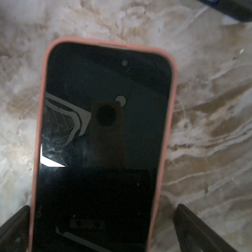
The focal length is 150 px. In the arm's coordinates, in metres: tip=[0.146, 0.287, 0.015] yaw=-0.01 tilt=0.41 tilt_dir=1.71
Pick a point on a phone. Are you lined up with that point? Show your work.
Phone: at (102, 147)
Spot straight below the gripper: (102, 212)
Gap right in the picture ≈ 0.001 m
Gap up in the picture ≈ 0.042 m
Picture right, in the arm's axes = (cos(yaw), sin(yaw)) = (cos(-0.01), sin(-0.01)) = (1.000, -0.010)
Picture up, in the arm's axes = (-sin(yaw), cos(yaw)) = (0.010, 1.000)
Move = gap right * picture right + gap up * picture up = 0.001 * (1.000, -0.010) + 0.042 * (0.010, 1.000) = (0.001, 0.042) m
New position = tip + move = (0.146, 0.287) + (0.001, 0.042) = (0.147, 0.329) m
Distance to move = sqrt(0.001^2 + 0.042^2) = 0.042 m
Lined up (within 0.02 m)? 0.042 >= 0.02, so no
